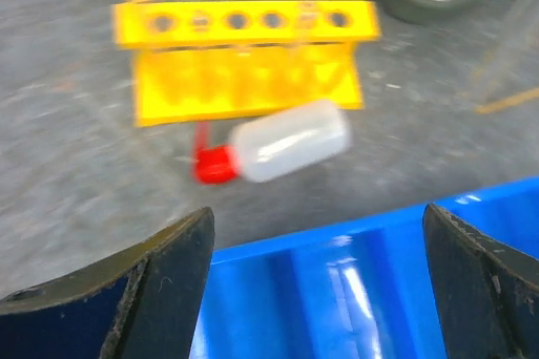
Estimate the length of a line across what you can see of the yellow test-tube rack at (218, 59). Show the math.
Real size ≈ 23.3 cm
Edges: (133, 63), (356, 45)
Apparent size = √((356 - 133)² + (63 - 45)²) = 224 px
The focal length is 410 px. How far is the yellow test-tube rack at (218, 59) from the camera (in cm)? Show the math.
Depth = focal length × real size / apparent size = 410 × 23.3 / 224 = 42.6 cm
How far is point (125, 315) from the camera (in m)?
0.082
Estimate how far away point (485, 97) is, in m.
0.516
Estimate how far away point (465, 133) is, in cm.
49.3
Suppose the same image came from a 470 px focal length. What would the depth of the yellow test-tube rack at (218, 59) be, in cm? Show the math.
Depth = focal length × real size / apparent size = 470 × 23.3 / 224 = 48.9 cm
